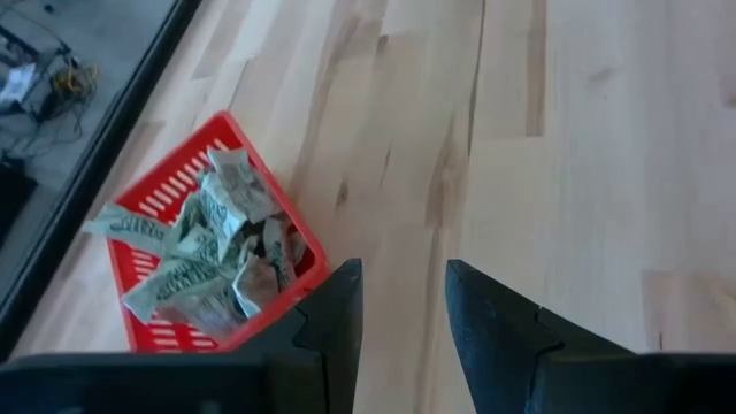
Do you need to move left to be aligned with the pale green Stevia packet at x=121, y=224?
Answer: Yes.
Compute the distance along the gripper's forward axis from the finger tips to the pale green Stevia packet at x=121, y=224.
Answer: About 12.8cm.
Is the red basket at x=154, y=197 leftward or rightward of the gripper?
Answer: Left.
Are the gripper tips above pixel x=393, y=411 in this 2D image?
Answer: Yes.
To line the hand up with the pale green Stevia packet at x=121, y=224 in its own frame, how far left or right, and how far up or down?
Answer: 17.5cm left, 3.6cm down.
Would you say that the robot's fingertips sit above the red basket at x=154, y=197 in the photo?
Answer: No.
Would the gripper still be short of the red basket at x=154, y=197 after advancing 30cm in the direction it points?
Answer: No.
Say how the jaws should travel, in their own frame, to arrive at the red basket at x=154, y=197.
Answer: 16.5cm left, 2.6cm down, 15.4cm forward.
